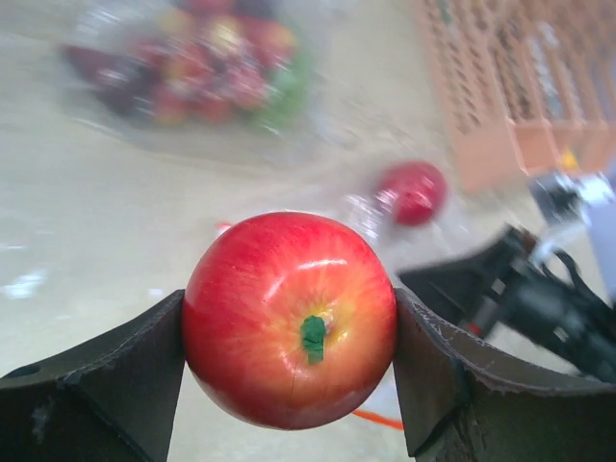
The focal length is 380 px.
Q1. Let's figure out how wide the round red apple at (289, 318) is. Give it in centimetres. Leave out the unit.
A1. 6.9

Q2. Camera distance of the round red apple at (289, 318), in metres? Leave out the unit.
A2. 0.107

